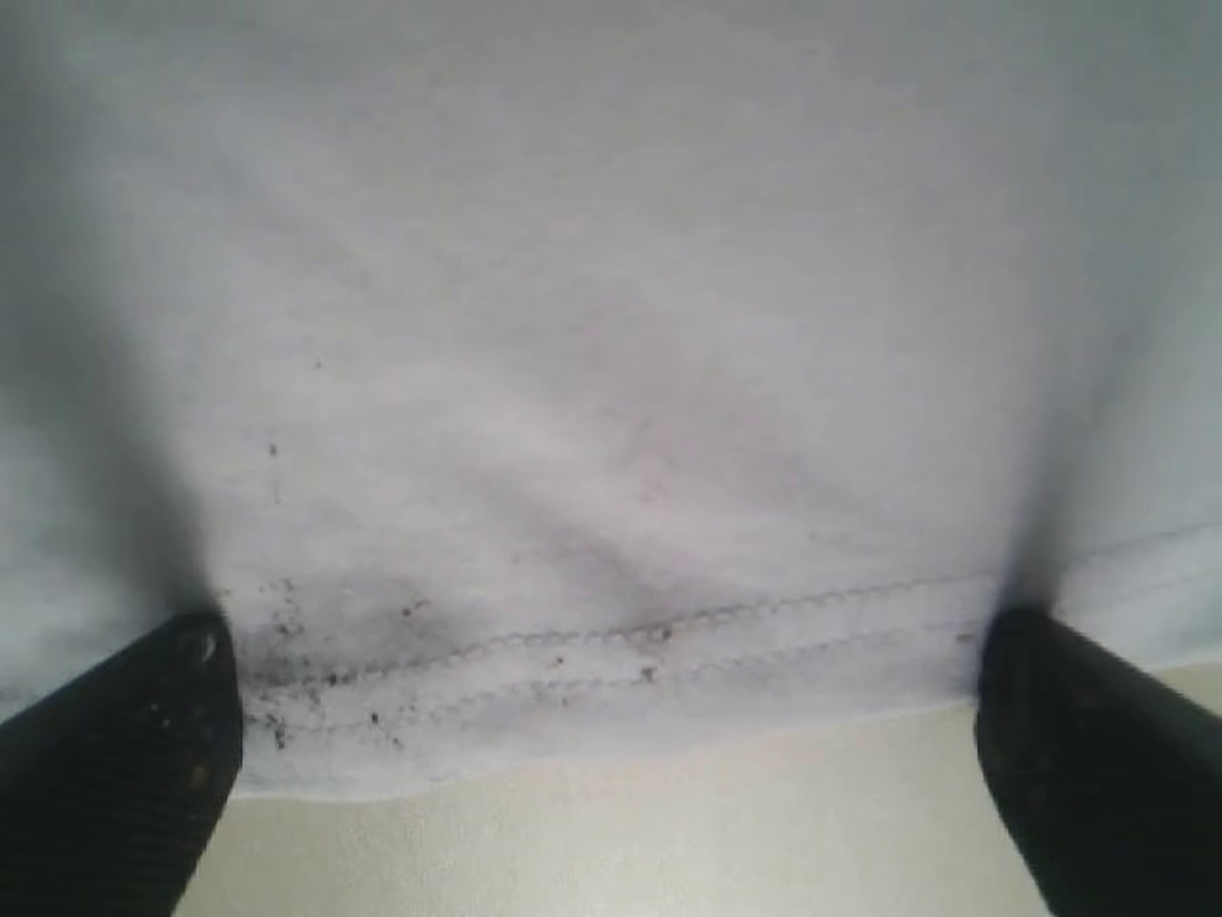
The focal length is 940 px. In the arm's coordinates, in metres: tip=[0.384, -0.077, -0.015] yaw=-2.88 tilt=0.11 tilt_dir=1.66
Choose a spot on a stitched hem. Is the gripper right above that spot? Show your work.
Stitched hem: at (631, 635)
Spot straight below the gripper: (620, 681)
Error right in the image ≈ 0.002 m
Error up in the image ≈ 0.006 m
Image right, in the arm's axes = (cos(yaw), sin(yaw)) = (cos(-2.88), sin(-2.88)) = (-0.966, -0.259)
Image up, in the arm's axes = (-sin(yaw), cos(yaw)) = (0.259, -0.966)
Move = error right * image right + error up * image up = 0.002 * (-0.966, -0.259) + 0.006 * (0.259, -0.966) = (0.000, -0.006) m
New position = tip + move = (0.384, -0.077) + (0.000, -0.006) = (0.384, -0.083) m
Length of the move = sqrt(0.000^2 + (-0.006)^2) = 0.006 m
Lined up (within 0.02 m)? 0.006 < 0.02, so yes
